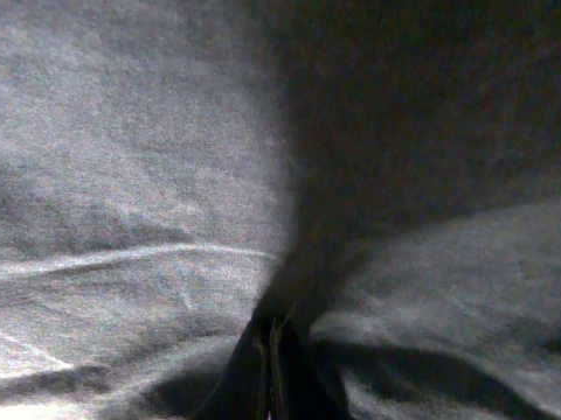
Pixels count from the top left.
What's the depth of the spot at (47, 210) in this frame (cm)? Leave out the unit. 9.8
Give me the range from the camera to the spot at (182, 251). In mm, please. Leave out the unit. 103
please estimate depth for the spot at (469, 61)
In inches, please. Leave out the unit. 2.7
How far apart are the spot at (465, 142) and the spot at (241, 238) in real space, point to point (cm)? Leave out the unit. 5.7
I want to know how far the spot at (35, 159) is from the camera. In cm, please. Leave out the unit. 9.1
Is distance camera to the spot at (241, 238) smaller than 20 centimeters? yes
